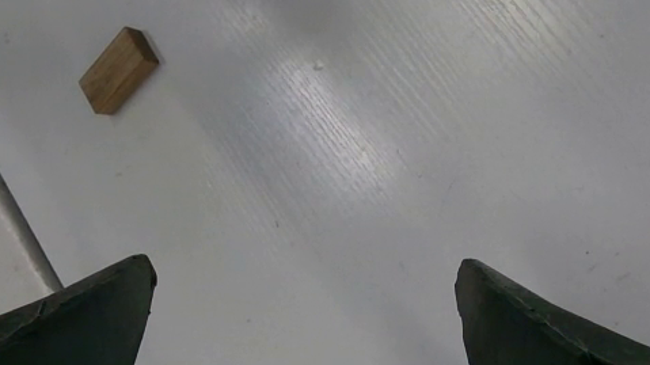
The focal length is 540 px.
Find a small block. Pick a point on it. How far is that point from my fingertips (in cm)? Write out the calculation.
Where the fingertips would meet: at (302, 270), depth ~ 14.9 cm
Small block: at (125, 64), depth ~ 36.0 cm
Forward = object depth - fingertip depth = 36.0 - 14.9 = 21.1 cm
Right of the fingertips ~ -12.8 cm
Down from the fingertips ~ -11.3 cm
Total distance = sqrt(forward**2 + right**2 + down**2) = sqrt(21.1**2 + (-12.8)**2 + (-11.3)**2) = 27.1 cm
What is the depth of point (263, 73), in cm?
32.9
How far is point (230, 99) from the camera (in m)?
0.342
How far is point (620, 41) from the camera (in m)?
0.244
